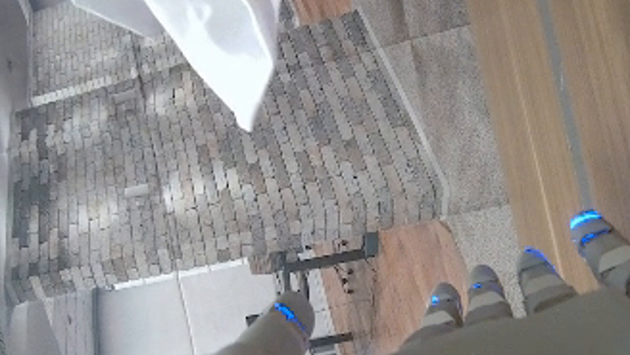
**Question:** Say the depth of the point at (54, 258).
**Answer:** 0.731 m

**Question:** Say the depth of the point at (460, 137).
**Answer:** 0.546 m

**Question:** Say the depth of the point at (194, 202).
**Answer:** 0.662 m

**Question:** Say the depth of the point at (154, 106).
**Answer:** 0.681 m

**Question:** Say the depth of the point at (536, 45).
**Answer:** 0.278 m

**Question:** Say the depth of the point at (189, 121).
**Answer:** 0.664 m

